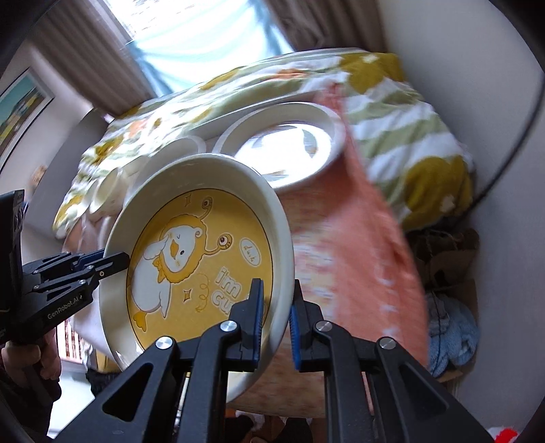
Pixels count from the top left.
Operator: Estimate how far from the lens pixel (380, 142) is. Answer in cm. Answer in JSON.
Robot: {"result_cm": 42.8}
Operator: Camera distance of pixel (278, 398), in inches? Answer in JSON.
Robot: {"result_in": 5.9}
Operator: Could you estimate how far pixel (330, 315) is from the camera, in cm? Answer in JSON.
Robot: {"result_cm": 17.3}
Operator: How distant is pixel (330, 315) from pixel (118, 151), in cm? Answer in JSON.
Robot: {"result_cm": 136.2}
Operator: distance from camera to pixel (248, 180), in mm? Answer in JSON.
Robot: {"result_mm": 131}
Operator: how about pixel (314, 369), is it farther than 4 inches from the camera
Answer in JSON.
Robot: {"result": false}
